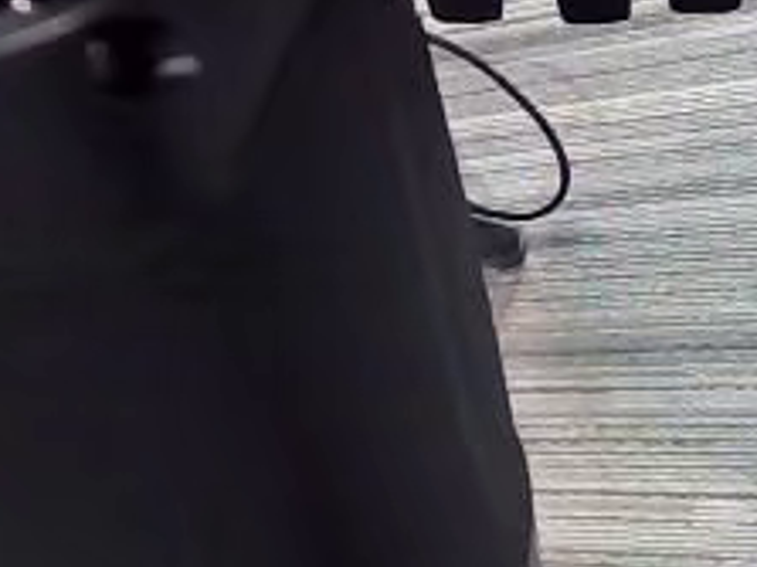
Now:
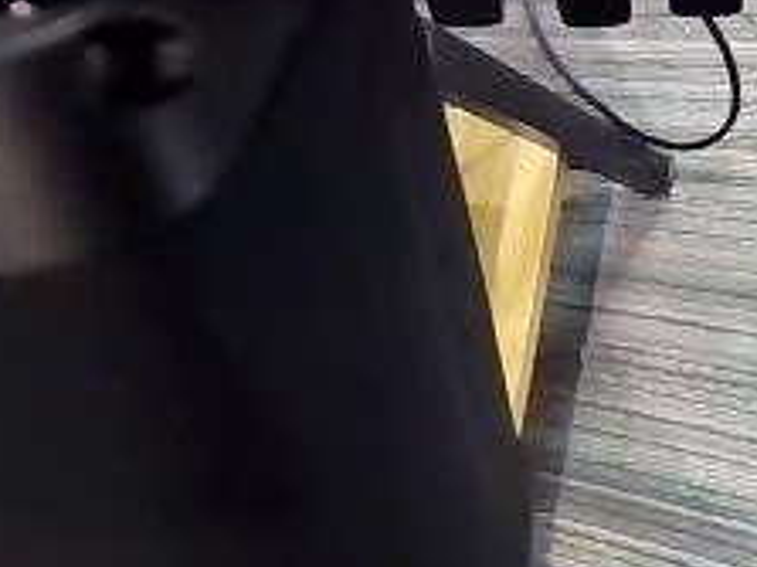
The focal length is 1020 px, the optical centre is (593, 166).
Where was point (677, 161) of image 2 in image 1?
[525, 230]
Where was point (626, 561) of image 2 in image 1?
out of view
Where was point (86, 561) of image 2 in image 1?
on the gripper
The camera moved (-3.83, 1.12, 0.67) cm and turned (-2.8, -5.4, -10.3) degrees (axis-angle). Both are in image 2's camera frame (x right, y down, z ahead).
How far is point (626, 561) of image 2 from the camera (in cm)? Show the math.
In image 1: out of view, so can't triangulate
Depth ≈ 62.5 cm
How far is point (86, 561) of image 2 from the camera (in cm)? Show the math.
In image 1: it moves with the camera, so can't triangulate
Depth ≈ 4.7 cm
